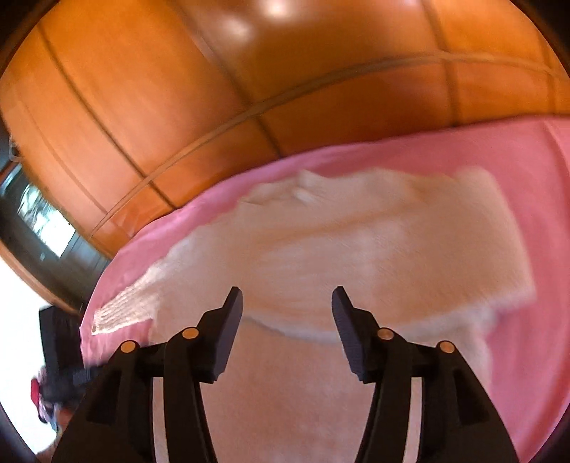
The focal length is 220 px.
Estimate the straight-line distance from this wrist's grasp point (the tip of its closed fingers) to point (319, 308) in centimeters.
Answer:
8.1

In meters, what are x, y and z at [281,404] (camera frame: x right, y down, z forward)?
(-0.002, 0.147, 0.152)

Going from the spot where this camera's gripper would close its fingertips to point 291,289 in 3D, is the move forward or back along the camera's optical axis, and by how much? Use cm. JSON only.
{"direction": "forward", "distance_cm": 9.5}

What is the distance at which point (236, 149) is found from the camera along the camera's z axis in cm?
45.0

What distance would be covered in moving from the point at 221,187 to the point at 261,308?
0.345 metres

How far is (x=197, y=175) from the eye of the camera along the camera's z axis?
51.6 centimetres

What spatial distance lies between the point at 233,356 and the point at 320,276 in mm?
128

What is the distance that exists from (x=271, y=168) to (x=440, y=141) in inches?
12.94

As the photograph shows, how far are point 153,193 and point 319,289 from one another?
0.601m

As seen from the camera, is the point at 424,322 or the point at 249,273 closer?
the point at 424,322

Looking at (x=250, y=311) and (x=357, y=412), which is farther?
(x=250, y=311)

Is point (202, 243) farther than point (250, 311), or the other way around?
point (202, 243)

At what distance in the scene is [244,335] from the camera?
0.219 meters

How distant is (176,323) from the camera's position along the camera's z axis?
283 mm

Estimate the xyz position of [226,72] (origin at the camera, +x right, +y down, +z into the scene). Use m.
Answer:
(-0.107, -0.308, 0.314)

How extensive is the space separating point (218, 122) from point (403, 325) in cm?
46.5

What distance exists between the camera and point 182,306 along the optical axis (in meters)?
0.301

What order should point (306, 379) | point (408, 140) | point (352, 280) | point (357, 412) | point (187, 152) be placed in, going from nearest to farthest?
point (357, 412)
point (306, 379)
point (352, 280)
point (408, 140)
point (187, 152)

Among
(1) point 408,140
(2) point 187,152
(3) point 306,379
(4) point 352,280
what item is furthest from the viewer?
(2) point 187,152

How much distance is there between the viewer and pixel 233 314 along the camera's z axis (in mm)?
95

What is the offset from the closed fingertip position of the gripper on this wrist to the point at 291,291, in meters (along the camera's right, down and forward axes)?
(0.007, 0.019, 0.094)

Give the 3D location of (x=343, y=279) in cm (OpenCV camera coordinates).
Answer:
(5.7, 4.0, 20.2)

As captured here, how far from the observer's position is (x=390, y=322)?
0.514 ft

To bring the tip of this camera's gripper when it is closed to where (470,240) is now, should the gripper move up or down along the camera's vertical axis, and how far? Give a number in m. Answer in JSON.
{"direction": "up", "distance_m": 0.033}

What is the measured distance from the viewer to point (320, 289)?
0.682 ft

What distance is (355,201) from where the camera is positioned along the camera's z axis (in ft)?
0.828

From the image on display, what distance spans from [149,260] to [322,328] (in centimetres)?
48.5
